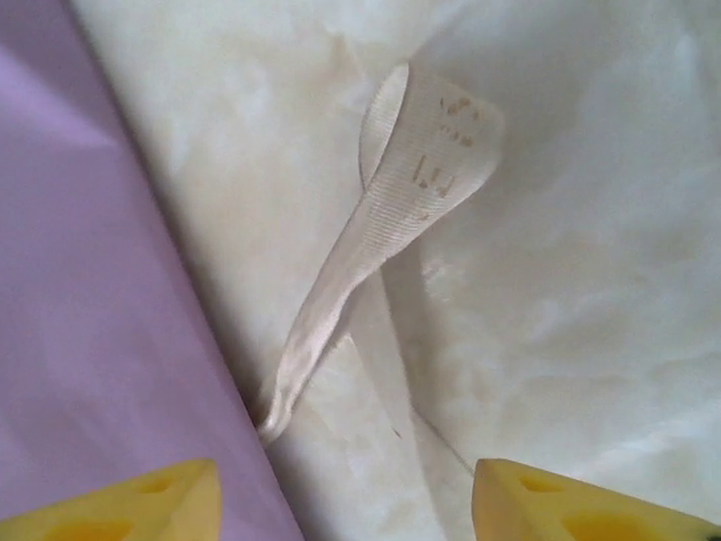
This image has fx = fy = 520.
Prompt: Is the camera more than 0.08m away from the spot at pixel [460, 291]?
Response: Yep

